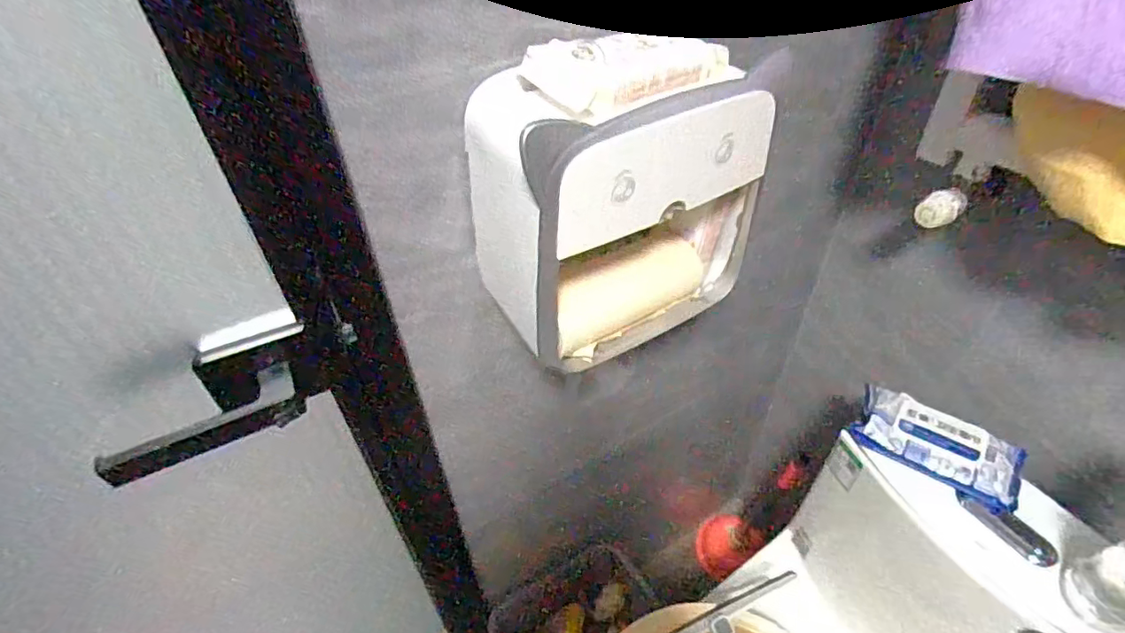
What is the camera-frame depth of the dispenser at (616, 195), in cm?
46.2
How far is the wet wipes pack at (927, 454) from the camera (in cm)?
70.6
